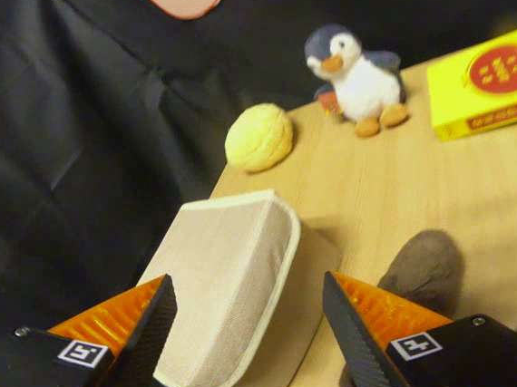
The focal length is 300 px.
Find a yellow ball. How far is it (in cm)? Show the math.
Pixel: (259, 137)
Endpoints: (226, 138), (294, 138)
Size in the image = 294 - 226 = 68 px
Real size: about 14.9 cm
Depth = focal length * real size / size in the image = 300 * 14.9 / 68 = 65.7 cm
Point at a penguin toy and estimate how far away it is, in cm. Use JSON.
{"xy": [358, 78], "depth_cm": 48.7}
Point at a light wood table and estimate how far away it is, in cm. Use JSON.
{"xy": [474, 199], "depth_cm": 30.0}
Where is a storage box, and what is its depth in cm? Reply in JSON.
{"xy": [225, 291], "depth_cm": 25.4}
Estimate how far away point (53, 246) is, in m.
0.727
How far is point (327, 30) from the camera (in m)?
0.480
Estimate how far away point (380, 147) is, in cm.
49.0
